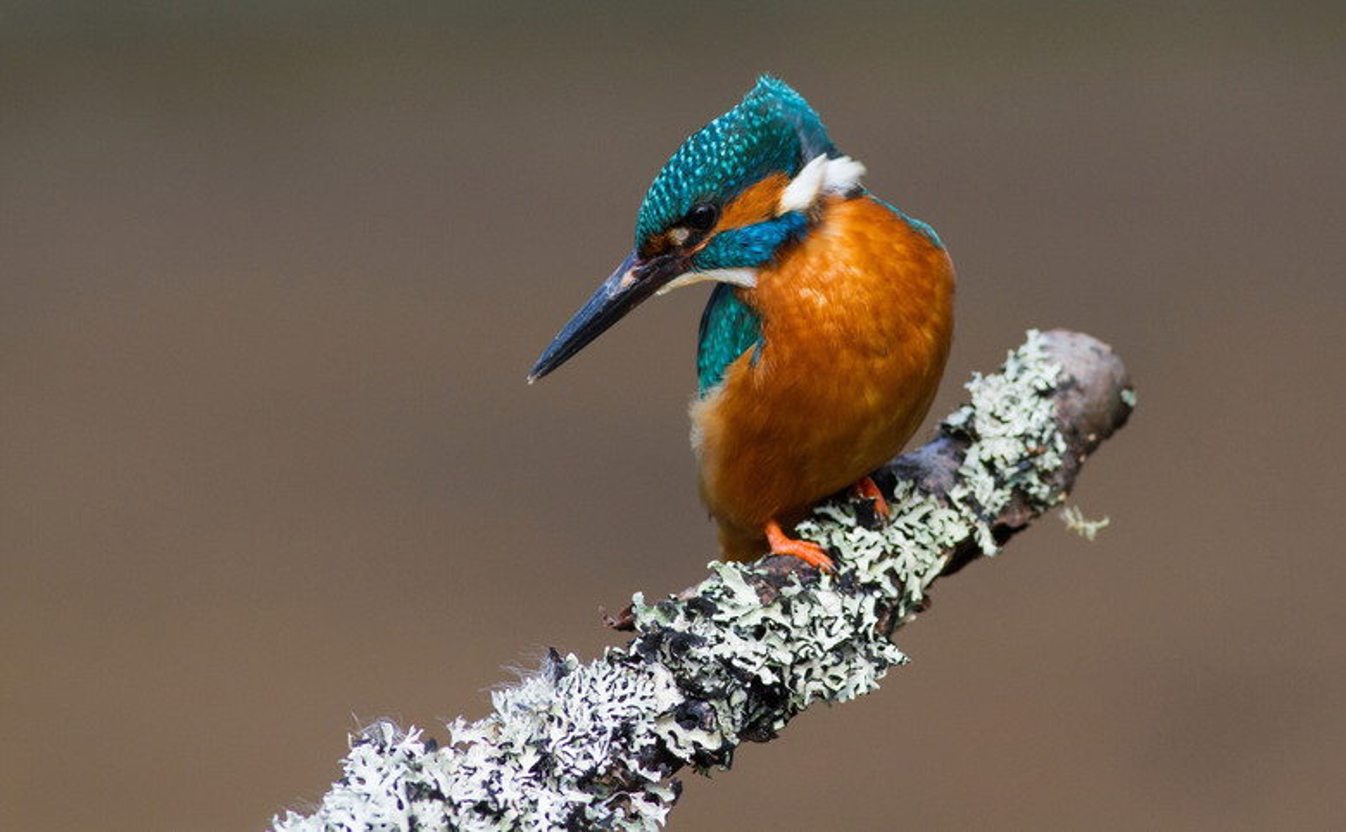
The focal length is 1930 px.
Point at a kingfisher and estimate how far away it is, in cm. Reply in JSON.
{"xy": [784, 315], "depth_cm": 36.9}
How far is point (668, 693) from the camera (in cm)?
32.4
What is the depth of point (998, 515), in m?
0.40
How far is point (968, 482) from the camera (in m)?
0.40
